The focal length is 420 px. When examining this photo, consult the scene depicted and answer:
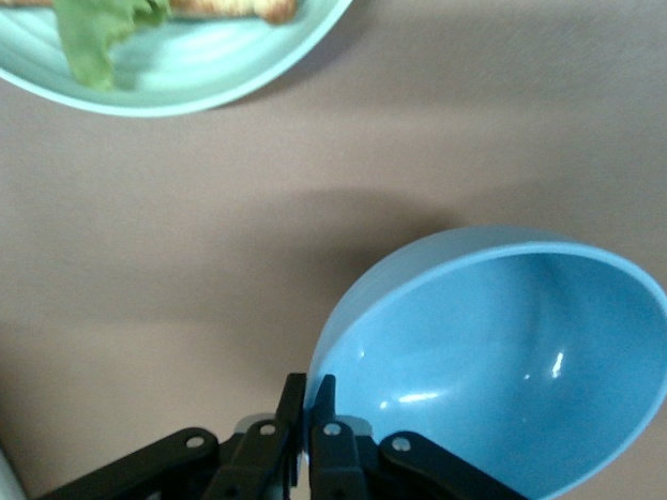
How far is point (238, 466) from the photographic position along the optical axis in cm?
9.4

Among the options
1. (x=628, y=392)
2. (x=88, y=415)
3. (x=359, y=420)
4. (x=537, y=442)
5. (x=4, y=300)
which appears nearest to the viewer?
(x=359, y=420)

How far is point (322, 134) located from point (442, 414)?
141 millimetres

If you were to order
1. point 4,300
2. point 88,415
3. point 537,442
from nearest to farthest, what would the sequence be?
1. point 537,442
2. point 4,300
3. point 88,415

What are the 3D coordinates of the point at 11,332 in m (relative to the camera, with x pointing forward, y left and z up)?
(0.242, 0.189, -0.048)

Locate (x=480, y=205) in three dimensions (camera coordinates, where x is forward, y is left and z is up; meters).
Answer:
(0.198, -0.070, 0.021)

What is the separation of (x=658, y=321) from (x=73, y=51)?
22.4cm

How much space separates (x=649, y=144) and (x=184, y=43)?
0.202 meters

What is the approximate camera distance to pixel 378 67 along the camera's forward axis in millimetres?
173

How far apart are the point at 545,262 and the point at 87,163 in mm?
209

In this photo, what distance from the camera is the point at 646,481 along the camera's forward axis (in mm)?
283

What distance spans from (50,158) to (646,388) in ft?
0.883

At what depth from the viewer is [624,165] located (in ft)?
0.614

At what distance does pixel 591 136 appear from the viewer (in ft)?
0.597

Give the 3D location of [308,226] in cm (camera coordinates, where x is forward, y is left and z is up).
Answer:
(20.6, 1.2, 1.2)

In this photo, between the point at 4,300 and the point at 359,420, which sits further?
the point at 4,300

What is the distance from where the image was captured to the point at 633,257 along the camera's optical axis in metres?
0.208

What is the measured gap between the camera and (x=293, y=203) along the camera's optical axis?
0.201m

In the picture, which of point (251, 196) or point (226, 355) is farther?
point (226, 355)

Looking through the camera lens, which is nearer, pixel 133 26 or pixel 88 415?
pixel 133 26

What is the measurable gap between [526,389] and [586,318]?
0.043 m

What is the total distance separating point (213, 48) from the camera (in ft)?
0.528

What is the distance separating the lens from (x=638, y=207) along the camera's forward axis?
196 millimetres
